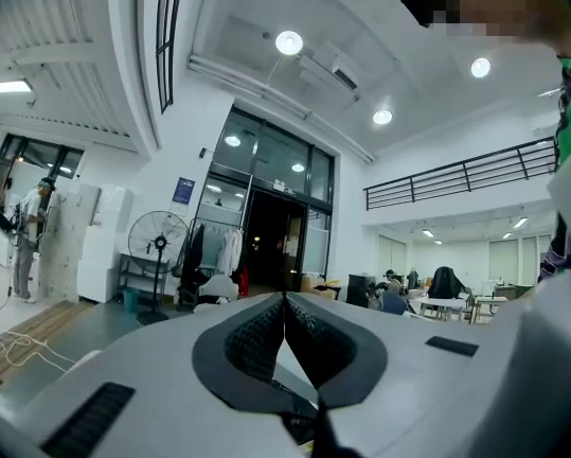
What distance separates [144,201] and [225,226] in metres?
1.567

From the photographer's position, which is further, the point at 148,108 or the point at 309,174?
the point at 309,174

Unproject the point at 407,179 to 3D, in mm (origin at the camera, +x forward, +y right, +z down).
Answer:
(4259, 3887, -1503)

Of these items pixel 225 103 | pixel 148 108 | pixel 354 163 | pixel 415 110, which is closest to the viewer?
pixel 148 108

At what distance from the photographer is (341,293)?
14.062ft

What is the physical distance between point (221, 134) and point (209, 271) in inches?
126.83

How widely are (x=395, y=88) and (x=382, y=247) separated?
574.9 cm

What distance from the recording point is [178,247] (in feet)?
8.248

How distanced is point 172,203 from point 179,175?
0.540 metres

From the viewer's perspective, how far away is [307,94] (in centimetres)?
400.5

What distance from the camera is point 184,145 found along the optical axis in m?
2.586

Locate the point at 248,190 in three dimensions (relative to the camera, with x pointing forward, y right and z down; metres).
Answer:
(3.538, -0.850, -0.882)

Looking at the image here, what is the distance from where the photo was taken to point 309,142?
477.2 cm

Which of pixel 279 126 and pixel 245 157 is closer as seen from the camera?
pixel 245 157

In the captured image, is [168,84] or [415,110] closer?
[168,84]

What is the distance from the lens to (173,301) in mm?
2430

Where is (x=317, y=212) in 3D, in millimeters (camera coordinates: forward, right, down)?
(4926, 993, -507)

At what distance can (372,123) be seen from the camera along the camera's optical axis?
4570 millimetres

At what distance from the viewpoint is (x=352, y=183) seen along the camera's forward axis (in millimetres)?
5303

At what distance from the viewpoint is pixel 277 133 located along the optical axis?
424.2 cm

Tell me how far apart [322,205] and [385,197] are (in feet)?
7.551

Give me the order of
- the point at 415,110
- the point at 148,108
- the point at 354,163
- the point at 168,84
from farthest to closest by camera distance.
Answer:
the point at 354,163
the point at 415,110
the point at 168,84
the point at 148,108

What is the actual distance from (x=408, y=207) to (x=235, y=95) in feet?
18.952
